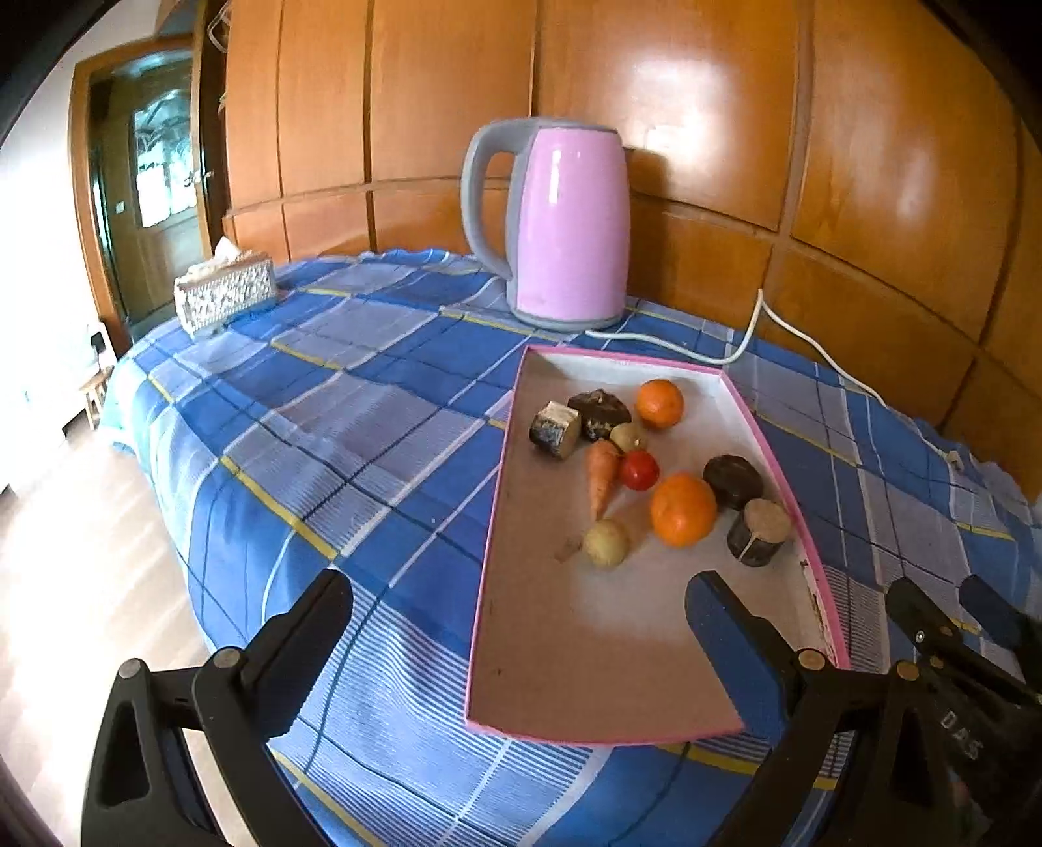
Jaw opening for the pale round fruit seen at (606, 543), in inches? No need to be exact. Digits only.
1
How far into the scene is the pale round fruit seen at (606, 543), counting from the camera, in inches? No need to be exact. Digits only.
8
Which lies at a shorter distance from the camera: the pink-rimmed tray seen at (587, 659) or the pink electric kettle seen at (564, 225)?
pink-rimmed tray
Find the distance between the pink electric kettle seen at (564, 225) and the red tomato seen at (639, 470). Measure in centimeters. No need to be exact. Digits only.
27
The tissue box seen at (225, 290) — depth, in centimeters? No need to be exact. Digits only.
45
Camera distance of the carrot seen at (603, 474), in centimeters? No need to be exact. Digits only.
24
